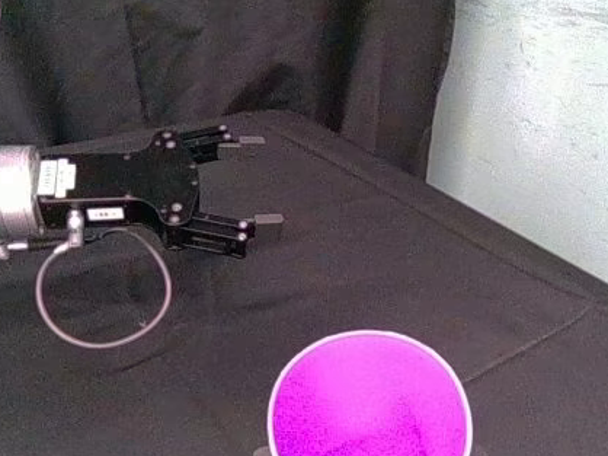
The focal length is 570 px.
<question>What depth would a depth sensor at the camera report for pixel x=534, y=128?</question>
<answer>84.6 centimetres</answer>
<question>ok so pixel x=80, y=297 and pixel x=182, y=402, which one is further away from the camera in this shot</question>
<answer>pixel x=80, y=297</answer>
<question>farther from camera: pixel x=175, y=177 than pixel x=44, y=105?</question>
<answer>nope</answer>
<question>I'd like to know which is nearer the camera: pixel x=224, y=174 or pixel x=28, y=424.</question>
<answer>pixel x=28, y=424</answer>
<question>Give an estimate of the distance between pixel x=175, y=177 and pixel x=28, y=424.</question>
<answer>18.3 centimetres</answer>
<question>distance pixel x=80, y=297 and pixel x=44, y=105</question>
<answer>40.3 centimetres</answer>
